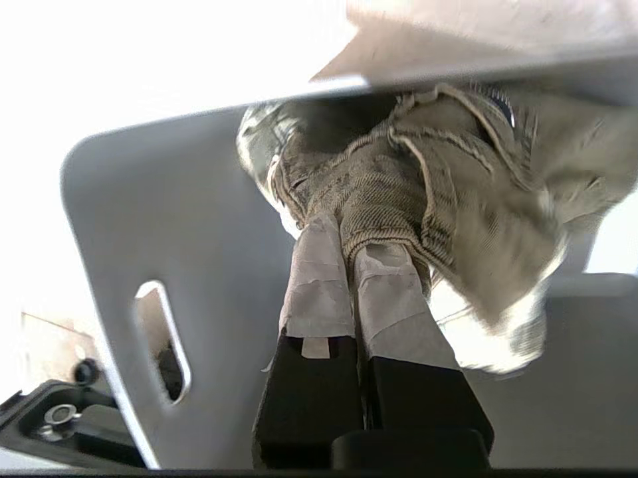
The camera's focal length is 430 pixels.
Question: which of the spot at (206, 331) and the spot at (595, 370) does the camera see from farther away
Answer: It would be the spot at (595, 370).

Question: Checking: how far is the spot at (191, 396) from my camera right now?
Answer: It's 10.9 inches away.

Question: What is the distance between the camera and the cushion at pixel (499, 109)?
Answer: This photo doesn't show any cushion.

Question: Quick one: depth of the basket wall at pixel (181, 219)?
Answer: I'd estimate 10.2 inches.

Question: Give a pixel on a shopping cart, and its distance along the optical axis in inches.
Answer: The camera can't see the shopping cart from here.

